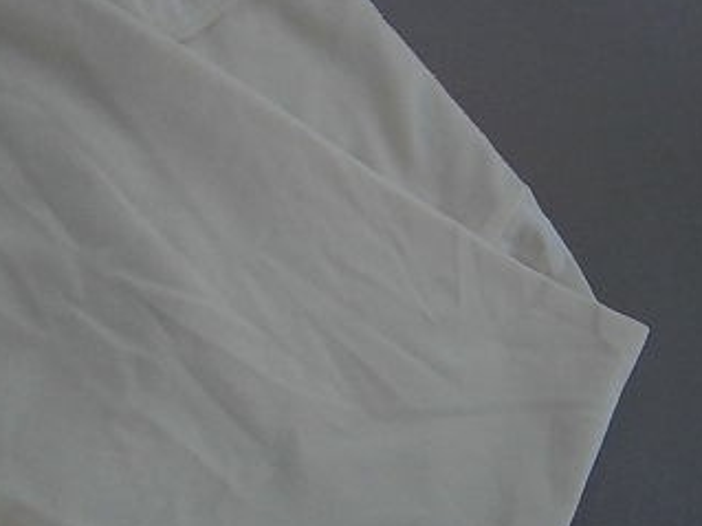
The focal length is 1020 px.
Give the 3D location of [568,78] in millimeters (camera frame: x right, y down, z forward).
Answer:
(81, -68, 377)

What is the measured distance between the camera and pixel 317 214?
0.943 feet

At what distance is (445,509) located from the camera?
0.955ft

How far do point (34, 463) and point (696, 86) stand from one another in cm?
32.0

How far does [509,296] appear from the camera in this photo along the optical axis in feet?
1.06

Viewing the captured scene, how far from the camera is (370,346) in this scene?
0.950 ft

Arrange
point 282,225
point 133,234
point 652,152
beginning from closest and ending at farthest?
point 133,234, point 282,225, point 652,152

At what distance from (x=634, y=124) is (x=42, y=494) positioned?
269mm

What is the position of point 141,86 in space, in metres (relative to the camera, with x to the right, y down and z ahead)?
(-0.053, -0.045, 0.260)

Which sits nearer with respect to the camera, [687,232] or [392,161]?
[392,161]

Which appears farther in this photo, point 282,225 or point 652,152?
point 652,152

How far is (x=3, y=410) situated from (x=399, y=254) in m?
0.12

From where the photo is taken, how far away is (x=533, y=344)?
1.067 ft

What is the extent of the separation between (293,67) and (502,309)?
0.326ft

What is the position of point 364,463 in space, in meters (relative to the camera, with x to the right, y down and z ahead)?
(0.004, 0.054, 0.279)

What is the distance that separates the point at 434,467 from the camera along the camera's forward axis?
0.960 feet

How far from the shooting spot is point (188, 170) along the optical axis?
26.5 centimetres

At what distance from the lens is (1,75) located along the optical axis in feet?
0.79

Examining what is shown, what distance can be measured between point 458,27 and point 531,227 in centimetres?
7.2

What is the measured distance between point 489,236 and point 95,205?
0.13 m

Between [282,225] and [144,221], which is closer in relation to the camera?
[144,221]

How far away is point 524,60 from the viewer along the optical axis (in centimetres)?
36.4

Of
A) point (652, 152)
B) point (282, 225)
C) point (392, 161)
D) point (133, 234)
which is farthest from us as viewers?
point (652, 152)
